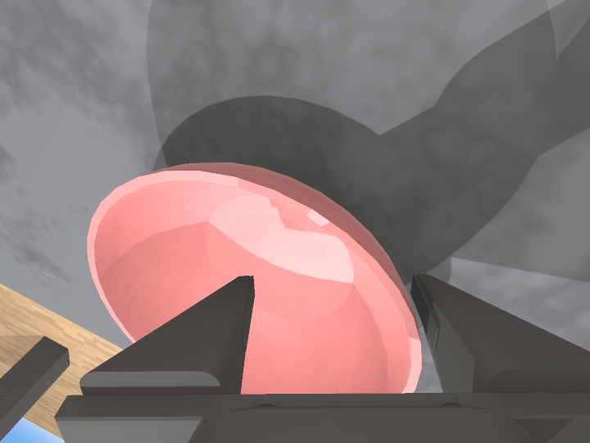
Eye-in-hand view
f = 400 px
Camera-to-bowl seen at x=290, y=260 range (m)?
=> 0.17 m
What's the camera depth reading for the spot at pixel x=425, y=271 (m)?
=> 0.15 m
Depth reading at the spot at pixel x=164, y=371 (m)?
=> 0.08 m
How far back from the lens is the spot at pixel x=389, y=50 (m)?
=> 0.11 m
i need the depth for the spot at pixel x=360, y=370
(in m)
=> 0.16 m
So is the spot at pixel x=106, y=267 further from the camera than 0.2 m, would you say?
=> nope
